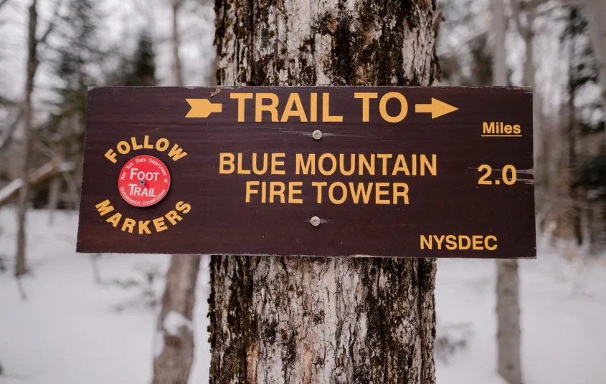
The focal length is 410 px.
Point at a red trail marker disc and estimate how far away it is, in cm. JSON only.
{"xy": [143, 180], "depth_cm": 57.7}
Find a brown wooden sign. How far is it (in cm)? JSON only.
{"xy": [310, 173], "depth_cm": 56.0}
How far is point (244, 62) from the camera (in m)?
0.599
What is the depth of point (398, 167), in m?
0.561
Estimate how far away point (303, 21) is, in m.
0.570
